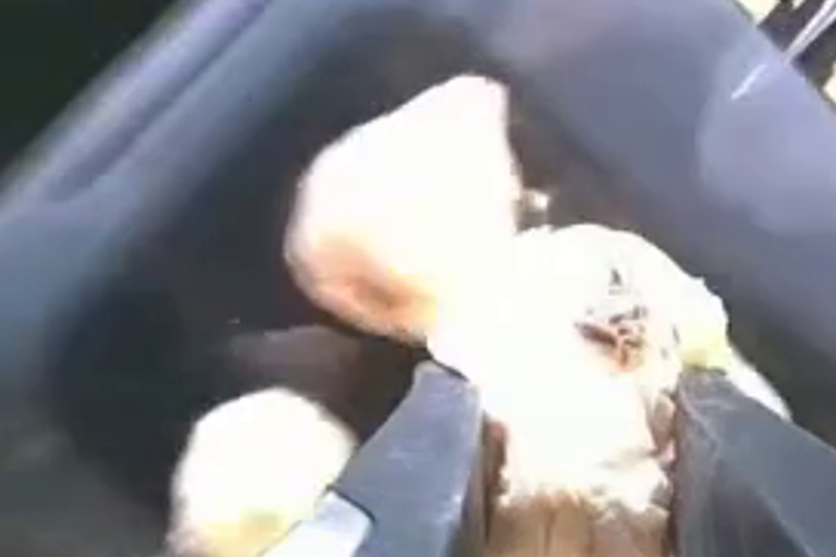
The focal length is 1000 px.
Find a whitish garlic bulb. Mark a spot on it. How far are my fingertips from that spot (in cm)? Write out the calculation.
Where the fingertips would meet: pixel (600, 411), depth ~ 10.9 cm
Whitish garlic bulb: pixel (407, 201), depth ~ 19.5 cm
Ahead = object depth - fingertip depth = 19.5 - 10.9 = 8.6 cm
Right of the fingertips ~ -2.9 cm
Down from the fingertips ~ -2.6 cm
Distance = sqrt(ahead**2 + right**2 + down**2) = sqrt(8.6**2 + (-2.9)**2 + (-2.6)**2) = 9.4 cm
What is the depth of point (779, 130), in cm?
20.1
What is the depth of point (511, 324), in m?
0.11
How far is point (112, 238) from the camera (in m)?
0.21
